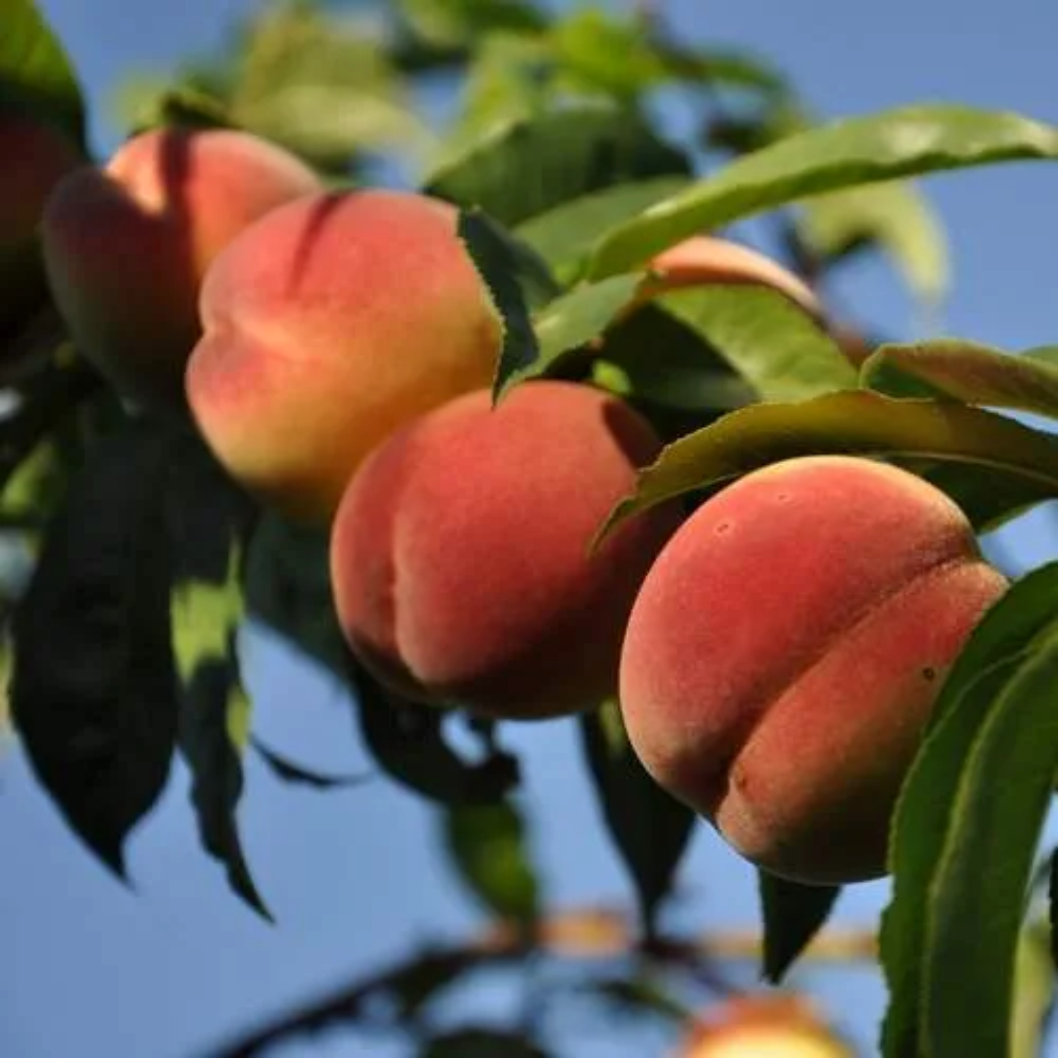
How about the peach seen at 803,657, does it exceed 10 cm across?
No.
